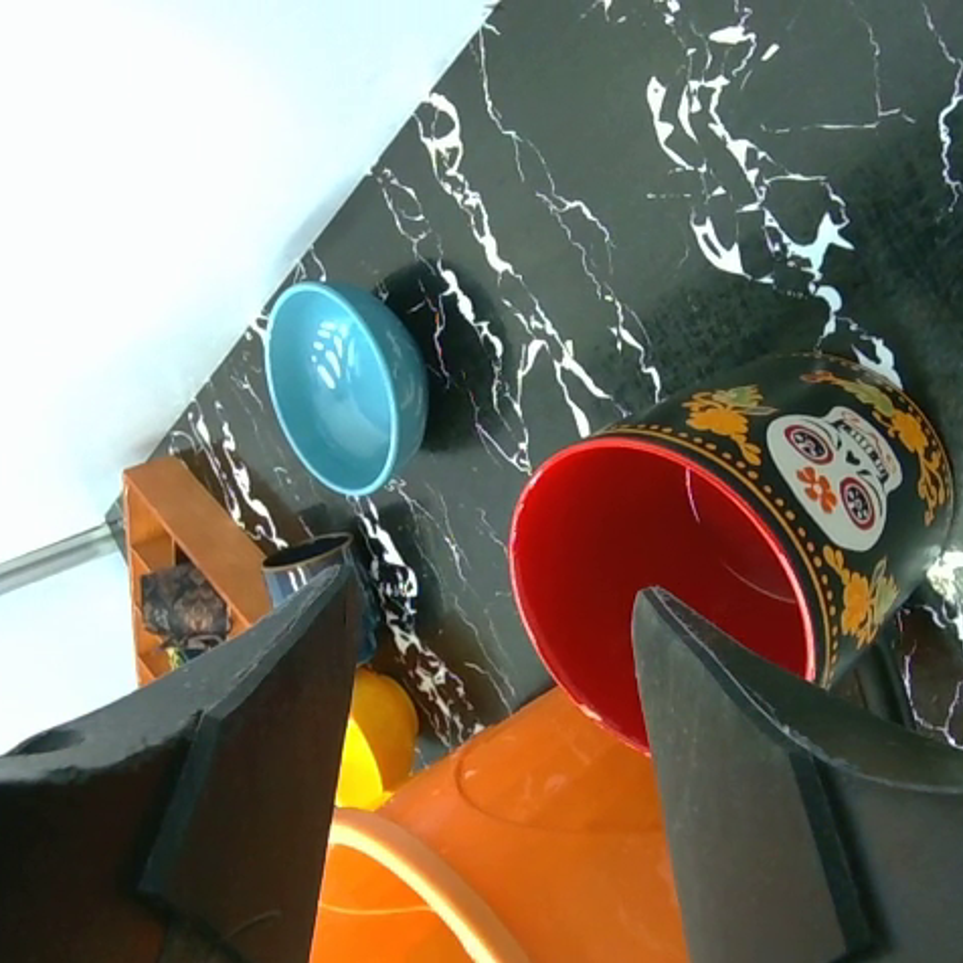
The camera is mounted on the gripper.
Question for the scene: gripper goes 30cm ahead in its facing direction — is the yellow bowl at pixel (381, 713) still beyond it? no
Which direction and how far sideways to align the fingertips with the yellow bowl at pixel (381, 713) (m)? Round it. left 0.07
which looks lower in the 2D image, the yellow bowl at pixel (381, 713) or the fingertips the yellow bowl at pixel (381, 713)
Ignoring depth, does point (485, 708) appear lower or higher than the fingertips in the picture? lower
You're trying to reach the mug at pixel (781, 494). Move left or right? right
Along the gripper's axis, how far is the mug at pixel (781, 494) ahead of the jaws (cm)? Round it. 5
